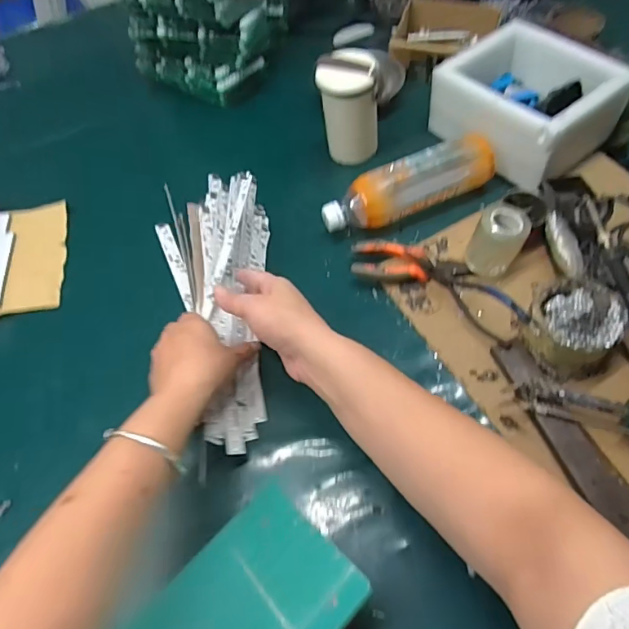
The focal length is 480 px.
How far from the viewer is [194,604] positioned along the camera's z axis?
0.384m

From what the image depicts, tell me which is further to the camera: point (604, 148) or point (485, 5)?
point (485, 5)

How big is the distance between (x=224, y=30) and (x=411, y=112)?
0.287m

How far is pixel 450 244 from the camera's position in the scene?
0.574 m

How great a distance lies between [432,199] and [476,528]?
39.6 centimetres

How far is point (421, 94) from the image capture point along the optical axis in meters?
0.718

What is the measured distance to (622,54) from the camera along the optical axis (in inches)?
24.83

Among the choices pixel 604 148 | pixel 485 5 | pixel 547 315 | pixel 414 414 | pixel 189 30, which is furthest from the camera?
pixel 485 5

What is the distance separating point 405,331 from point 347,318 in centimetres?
6.9

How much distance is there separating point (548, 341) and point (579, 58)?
399 mm

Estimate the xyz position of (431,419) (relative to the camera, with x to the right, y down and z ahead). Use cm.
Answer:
(8.5, 7.6, 34.5)

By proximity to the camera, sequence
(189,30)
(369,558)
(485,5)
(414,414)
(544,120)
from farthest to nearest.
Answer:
(485,5)
(189,30)
(544,120)
(369,558)
(414,414)

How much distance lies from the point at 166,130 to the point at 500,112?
54.2 centimetres

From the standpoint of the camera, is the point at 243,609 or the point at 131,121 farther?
the point at 131,121

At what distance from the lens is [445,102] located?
616mm

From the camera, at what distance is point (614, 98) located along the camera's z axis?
0.544 meters

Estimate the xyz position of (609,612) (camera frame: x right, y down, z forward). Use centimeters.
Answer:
(14.8, 14.9, 23.6)

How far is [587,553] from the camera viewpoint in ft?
0.907

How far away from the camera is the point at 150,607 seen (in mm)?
396

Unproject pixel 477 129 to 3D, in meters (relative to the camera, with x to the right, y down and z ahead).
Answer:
(0.204, -0.231, 0.589)

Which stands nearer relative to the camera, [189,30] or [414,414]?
[414,414]

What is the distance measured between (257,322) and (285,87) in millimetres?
585

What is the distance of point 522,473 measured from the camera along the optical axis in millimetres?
305
